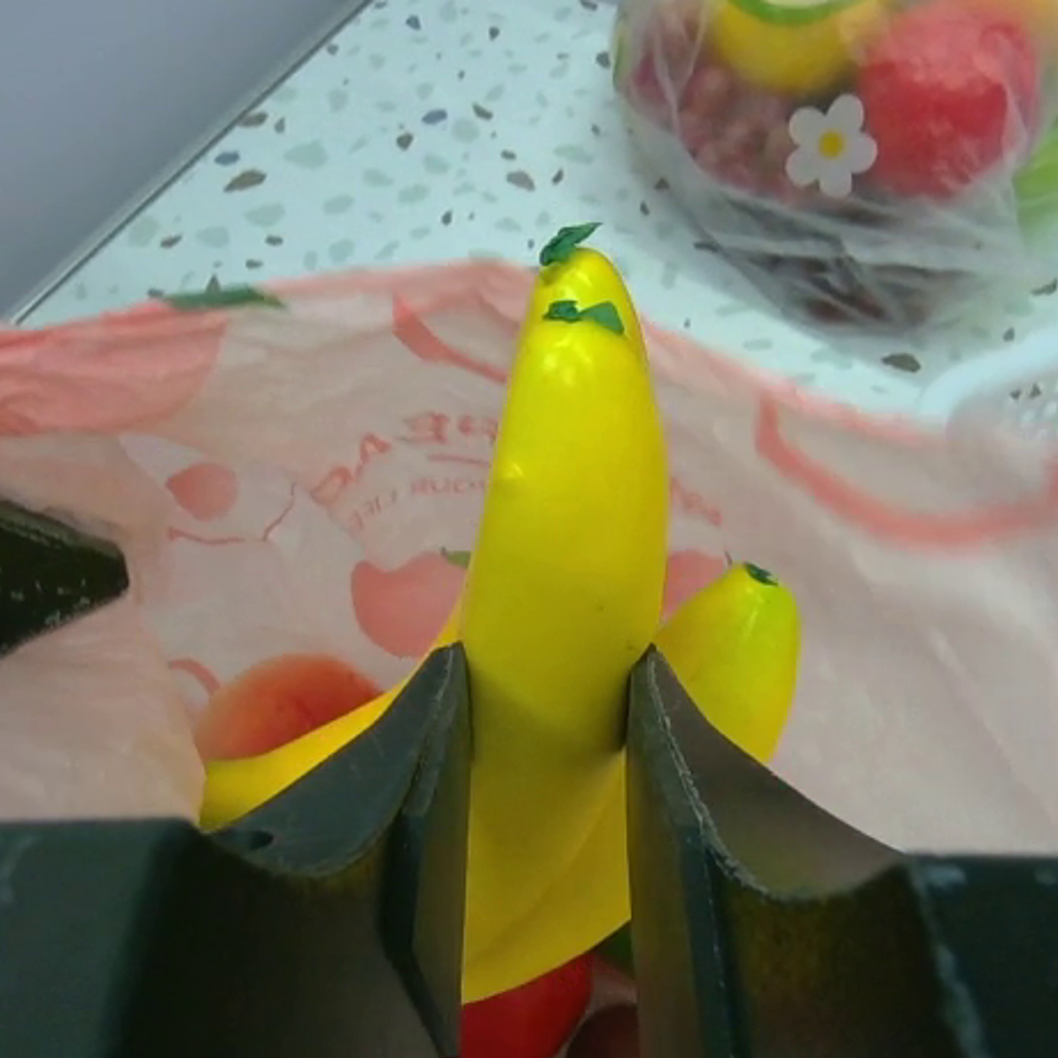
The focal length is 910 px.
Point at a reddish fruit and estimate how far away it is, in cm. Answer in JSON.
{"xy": [948, 74], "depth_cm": 34.8}
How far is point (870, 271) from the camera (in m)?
0.423
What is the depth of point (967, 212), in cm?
36.3
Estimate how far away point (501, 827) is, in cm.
14.1
